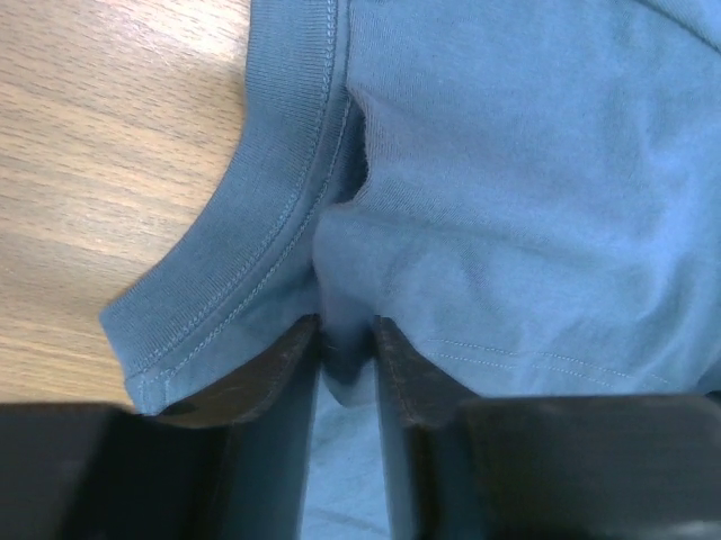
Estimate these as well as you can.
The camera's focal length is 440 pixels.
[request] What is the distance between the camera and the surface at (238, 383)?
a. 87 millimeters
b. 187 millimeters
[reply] a. 87 millimeters
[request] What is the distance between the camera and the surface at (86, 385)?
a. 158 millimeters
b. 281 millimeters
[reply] a. 158 millimeters
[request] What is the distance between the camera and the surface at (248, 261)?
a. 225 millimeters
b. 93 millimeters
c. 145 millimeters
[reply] c. 145 millimeters
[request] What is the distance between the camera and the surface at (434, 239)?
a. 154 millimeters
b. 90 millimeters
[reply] a. 154 millimeters
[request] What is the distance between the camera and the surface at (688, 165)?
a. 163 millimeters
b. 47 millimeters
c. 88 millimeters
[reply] a. 163 millimeters
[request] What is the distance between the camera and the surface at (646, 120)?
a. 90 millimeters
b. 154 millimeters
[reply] b. 154 millimeters
